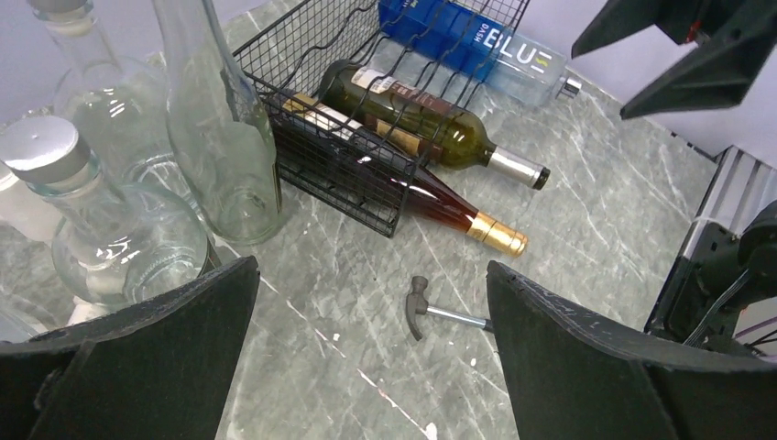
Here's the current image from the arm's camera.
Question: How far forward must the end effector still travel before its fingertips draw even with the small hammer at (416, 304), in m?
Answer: Roughly 0.113 metres ahead of the tips.

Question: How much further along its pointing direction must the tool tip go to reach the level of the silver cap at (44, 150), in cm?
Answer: Roughly 5.8 centimetres.

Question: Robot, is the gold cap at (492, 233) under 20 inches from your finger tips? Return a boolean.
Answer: True

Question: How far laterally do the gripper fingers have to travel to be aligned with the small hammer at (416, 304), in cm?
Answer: Maybe 3.5 centimetres to the right.

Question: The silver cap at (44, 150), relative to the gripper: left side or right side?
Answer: Confirmed: left.

